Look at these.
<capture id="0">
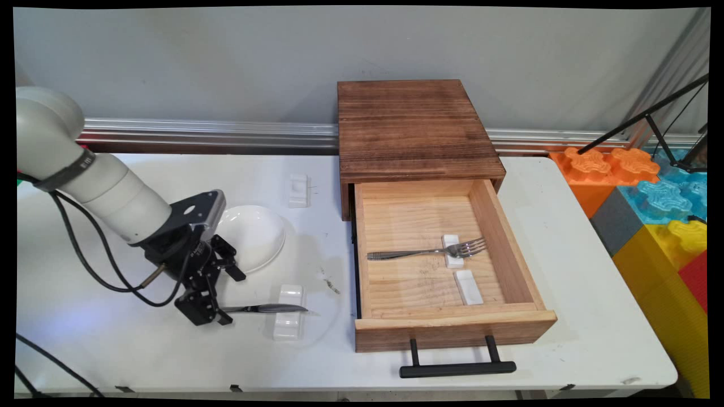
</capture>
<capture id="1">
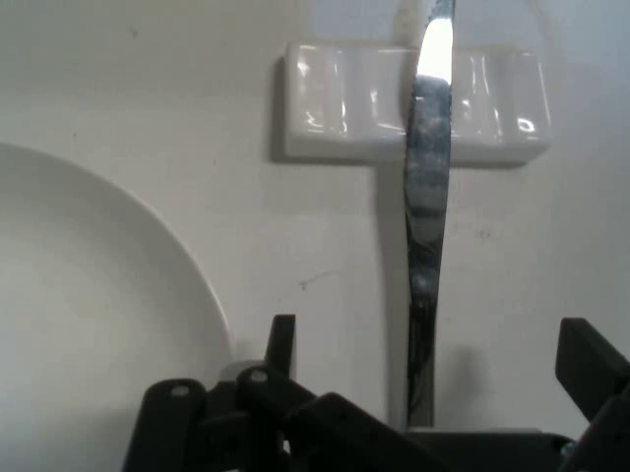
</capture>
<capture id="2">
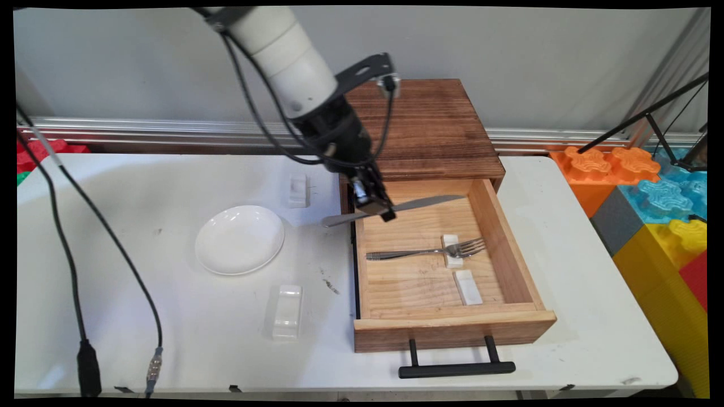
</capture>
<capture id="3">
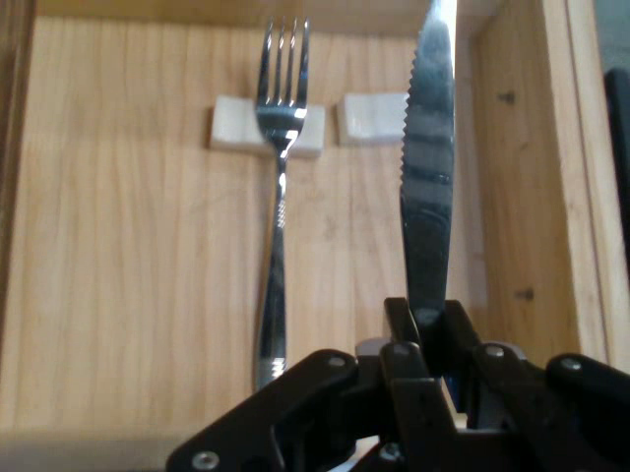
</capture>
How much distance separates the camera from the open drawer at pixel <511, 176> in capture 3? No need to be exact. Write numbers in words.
Thirty-nine centimetres.

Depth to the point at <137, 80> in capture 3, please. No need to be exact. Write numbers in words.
Forty centimetres.

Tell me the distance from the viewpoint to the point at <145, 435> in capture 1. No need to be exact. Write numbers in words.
Eleven centimetres.

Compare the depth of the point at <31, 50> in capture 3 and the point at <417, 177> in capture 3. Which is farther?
The point at <31, 50> in capture 3.

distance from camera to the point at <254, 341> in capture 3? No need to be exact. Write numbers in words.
Thirty-seven centimetres.

